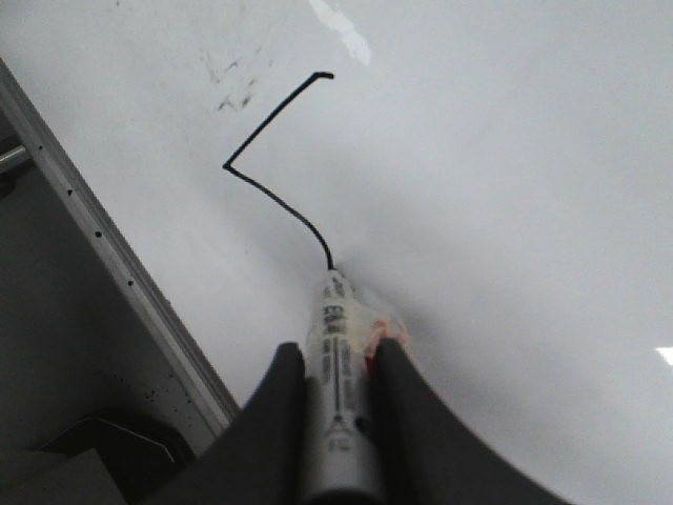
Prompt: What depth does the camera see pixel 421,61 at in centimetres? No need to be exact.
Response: approx. 18cm

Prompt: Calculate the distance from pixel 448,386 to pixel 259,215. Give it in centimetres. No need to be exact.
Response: approx. 10cm

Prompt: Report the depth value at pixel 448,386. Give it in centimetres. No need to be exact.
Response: approx. 19cm

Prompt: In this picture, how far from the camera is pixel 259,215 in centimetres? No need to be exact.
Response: approx. 22cm

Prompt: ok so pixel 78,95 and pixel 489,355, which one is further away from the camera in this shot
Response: pixel 78,95

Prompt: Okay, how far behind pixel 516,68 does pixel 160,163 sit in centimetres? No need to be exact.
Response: approx. 8cm

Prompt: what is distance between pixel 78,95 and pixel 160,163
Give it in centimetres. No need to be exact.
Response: approx. 7cm

